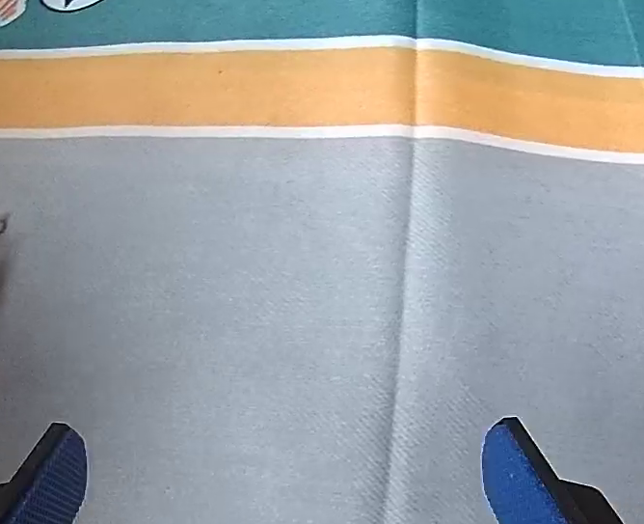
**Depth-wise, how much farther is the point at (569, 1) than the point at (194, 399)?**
6.6cm

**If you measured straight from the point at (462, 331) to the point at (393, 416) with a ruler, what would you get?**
4.0cm

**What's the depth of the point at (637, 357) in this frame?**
20.5cm

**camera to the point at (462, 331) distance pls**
21.3cm

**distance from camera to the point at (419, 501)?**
19.1cm

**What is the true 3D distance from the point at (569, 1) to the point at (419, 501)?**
25.5cm

